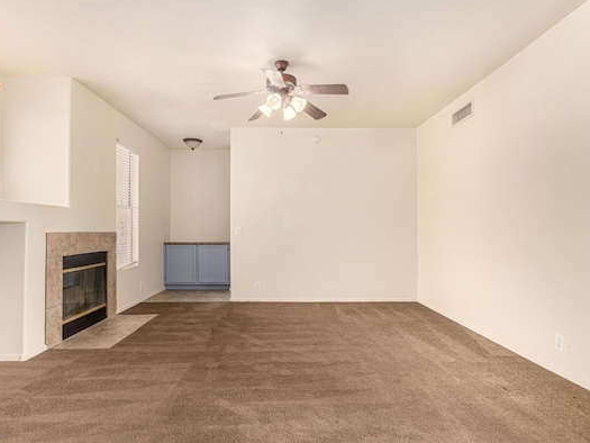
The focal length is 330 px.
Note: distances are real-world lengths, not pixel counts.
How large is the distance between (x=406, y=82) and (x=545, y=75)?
1303 millimetres

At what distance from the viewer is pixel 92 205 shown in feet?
13.0

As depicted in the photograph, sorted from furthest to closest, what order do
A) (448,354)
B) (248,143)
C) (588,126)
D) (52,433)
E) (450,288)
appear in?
1. (248,143)
2. (450,288)
3. (448,354)
4. (588,126)
5. (52,433)

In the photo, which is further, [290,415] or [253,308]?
[253,308]

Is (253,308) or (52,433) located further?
(253,308)

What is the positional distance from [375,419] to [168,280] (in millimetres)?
5266

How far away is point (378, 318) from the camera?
4.52 metres

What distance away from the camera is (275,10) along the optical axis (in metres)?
2.51

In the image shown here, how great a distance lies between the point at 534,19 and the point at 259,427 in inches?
141

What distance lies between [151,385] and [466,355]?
279cm

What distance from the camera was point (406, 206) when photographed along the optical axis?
223 inches

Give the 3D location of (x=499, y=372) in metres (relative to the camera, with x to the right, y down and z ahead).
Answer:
(1.67, 1.24, 2.83)

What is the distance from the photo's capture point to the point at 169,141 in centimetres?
630

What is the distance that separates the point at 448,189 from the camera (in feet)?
15.2

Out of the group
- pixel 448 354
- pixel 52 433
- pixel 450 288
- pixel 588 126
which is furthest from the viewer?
pixel 450 288

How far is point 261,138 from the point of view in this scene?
18.1ft

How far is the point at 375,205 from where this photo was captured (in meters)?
5.62

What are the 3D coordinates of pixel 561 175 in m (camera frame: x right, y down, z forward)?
(2.13, -0.36, 2.82)

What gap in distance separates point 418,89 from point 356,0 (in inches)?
76.3

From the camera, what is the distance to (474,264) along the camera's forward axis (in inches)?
159

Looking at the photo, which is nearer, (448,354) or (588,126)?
(588,126)

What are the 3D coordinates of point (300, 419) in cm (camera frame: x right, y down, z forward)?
(3, 122, 205)

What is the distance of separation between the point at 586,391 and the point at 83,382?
12.1 ft
